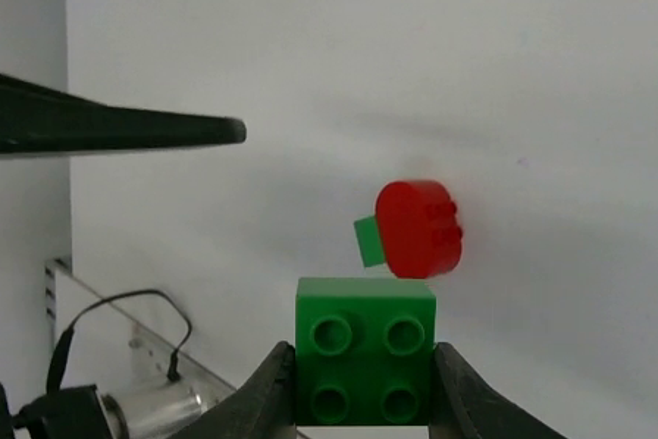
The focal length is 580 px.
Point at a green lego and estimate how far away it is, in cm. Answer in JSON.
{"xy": [363, 342], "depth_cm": 13.0}
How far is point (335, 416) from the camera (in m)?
0.130
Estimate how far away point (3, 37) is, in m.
0.673
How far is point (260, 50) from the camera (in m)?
0.452
